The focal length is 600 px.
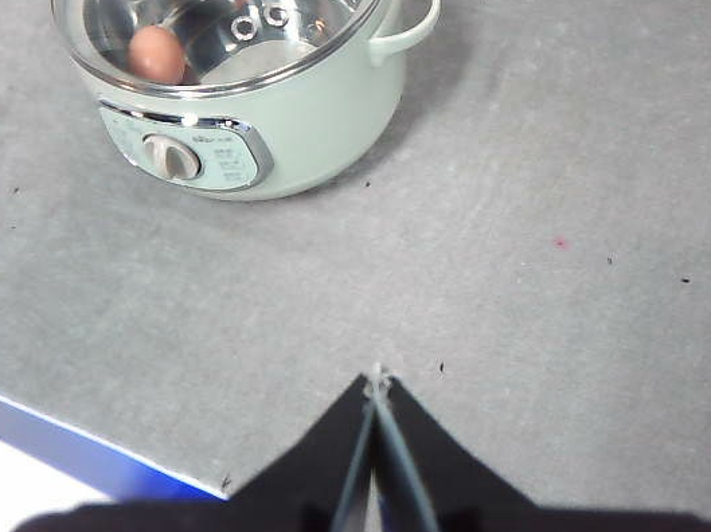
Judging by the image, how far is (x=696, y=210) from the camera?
447mm

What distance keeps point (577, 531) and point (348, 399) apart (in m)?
0.06

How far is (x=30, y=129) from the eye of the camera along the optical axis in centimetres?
55.6

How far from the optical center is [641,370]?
39.9cm

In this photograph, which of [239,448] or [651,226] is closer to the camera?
[239,448]

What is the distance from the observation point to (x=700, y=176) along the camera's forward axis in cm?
45.9

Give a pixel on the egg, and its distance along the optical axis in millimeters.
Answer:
[157, 51], 461 millimeters

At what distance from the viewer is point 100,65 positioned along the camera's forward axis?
402mm

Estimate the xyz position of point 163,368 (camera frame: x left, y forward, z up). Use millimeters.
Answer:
(137, 440, -74)

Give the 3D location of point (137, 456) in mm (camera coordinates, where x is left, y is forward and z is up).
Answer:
(146, 414, -128)

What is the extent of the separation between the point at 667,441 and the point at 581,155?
226 mm

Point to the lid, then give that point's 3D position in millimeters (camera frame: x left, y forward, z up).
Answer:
[231, 3], at (101, 508, 217)

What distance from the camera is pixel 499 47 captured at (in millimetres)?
543

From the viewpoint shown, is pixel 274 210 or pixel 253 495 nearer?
pixel 253 495

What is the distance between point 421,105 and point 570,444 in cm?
30.0

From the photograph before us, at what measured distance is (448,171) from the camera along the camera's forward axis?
19.27 inches

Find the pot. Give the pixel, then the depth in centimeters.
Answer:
[292, 112], 39.6 centimeters

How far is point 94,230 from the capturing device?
0.50 meters

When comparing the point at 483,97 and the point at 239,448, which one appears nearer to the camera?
the point at 239,448

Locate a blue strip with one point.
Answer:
[62, 441]

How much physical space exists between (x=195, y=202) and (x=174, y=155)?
96 mm
